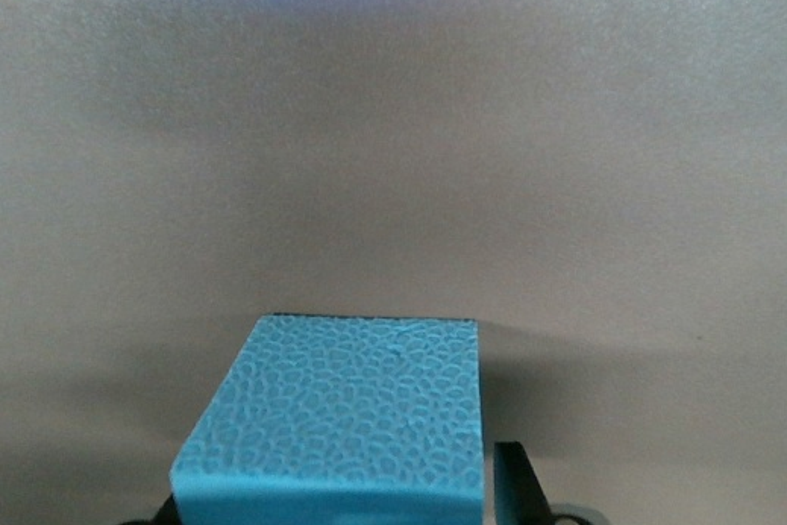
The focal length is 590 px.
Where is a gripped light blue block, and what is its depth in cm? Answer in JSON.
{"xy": [328, 474], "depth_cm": 10.7}
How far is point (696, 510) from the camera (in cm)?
17.0
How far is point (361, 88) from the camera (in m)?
0.133
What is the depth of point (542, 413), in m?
0.162
